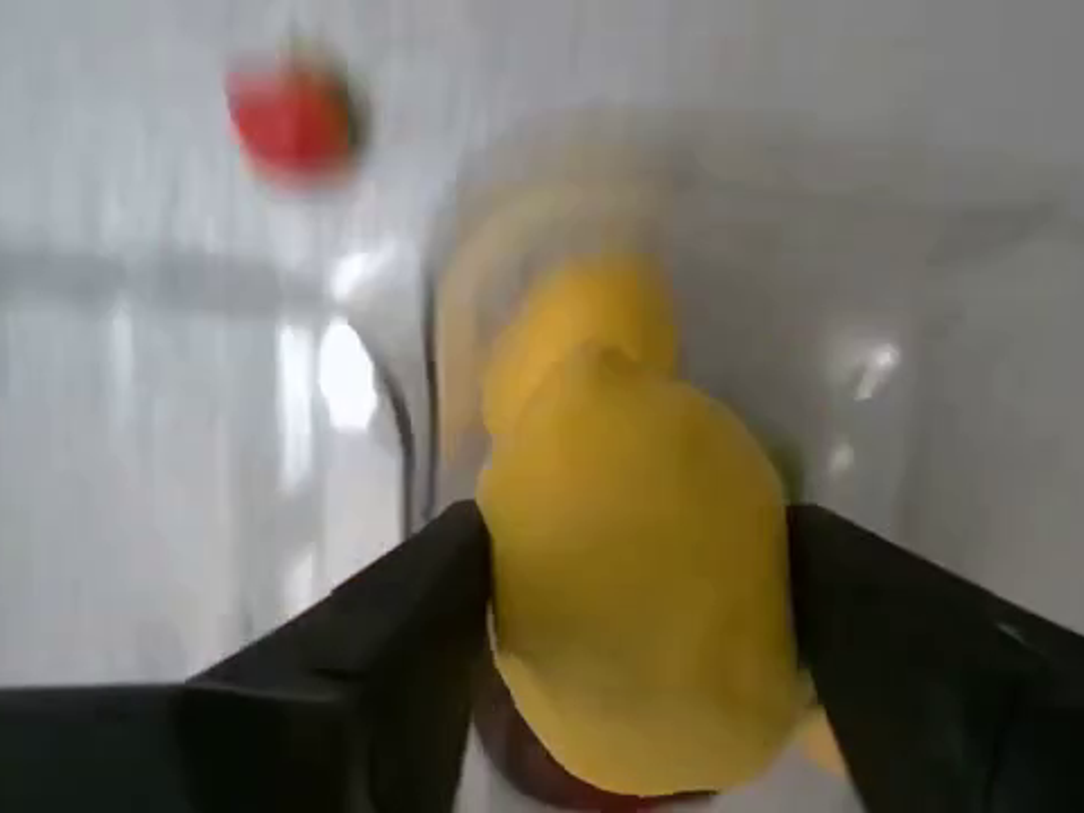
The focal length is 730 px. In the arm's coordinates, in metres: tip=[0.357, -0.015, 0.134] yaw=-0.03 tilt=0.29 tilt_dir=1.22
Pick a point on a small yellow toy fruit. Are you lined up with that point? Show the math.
Small yellow toy fruit: at (637, 574)
Going straight down, the gripper lands at: (639, 540)
Error right in the image ≈ -0.003 m
Error up in the image ≈ 0.001 m
Image right, in the arm's axes = (cos(yaw), sin(yaw)) = (cos(-0.03), sin(-0.03)) = (1.000, -0.030)
Image up, in the arm's axes = (-sin(yaw), cos(yaw)) = (0.030, 1.000)
Move = error right × image right + error up × image up = -0.003 × (1.000, -0.030) + 0.001 × (0.030, 1.000) = (-0.003, 0.001) m
Goal = tip + move = (0.357, -0.015) + (-0.003, 0.001) = (0.354, -0.014) m
Length of the move = √((-0.003)² + 0.001²) = 0.003 m
Lined up (within 0.02 m)? 0.003 < 0.02, so yes
